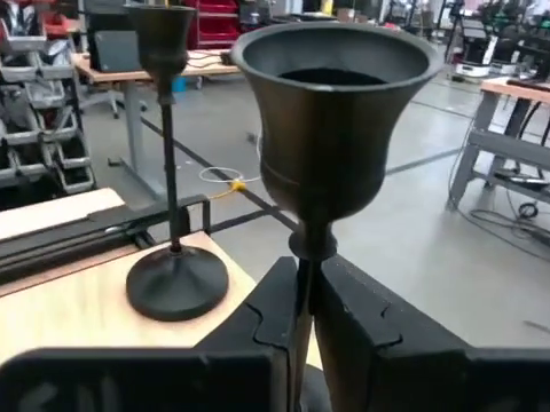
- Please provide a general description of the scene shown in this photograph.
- A black gripper holds a dark, cup-topped candlestick holder by its stem, while a similar one with a round base stands on a light wooden surface to the left. The setting appears to be a workshop or laboratory with a grey floor, several workbenches, and loose cables. Racks of storage bins are visible at the left edge.
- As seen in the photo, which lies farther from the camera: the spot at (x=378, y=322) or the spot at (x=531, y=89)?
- I think the spot at (x=531, y=89).
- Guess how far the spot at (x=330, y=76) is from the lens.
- Roughly 9 cm from the viewpoint.
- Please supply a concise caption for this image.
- Gripper holding a dark candlestick holder in a workshop
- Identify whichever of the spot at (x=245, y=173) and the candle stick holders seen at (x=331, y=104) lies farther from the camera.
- The spot at (x=245, y=173).
